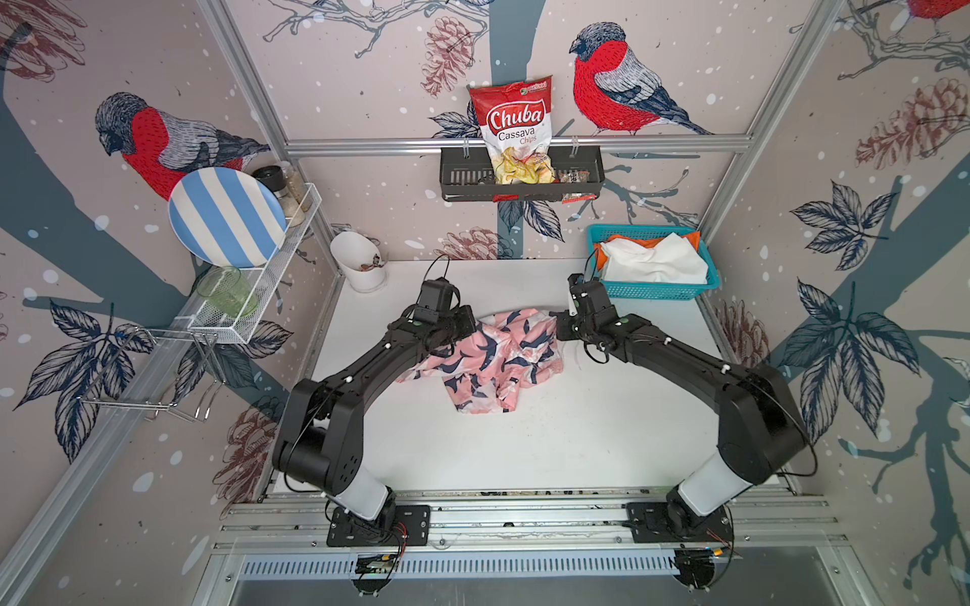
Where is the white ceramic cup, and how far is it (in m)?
(359, 257), 1.098 m
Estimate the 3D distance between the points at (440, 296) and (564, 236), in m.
0.650
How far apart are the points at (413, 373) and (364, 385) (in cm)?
42.1
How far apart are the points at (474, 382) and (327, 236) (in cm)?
66.1
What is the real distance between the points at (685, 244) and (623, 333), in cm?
64.4
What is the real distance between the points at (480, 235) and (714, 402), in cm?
87.5
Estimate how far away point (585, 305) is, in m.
0.707
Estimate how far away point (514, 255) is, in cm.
126.9
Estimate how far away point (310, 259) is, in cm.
111.7
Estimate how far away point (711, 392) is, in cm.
49.2
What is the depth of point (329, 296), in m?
1.219
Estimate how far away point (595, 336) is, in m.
0.677
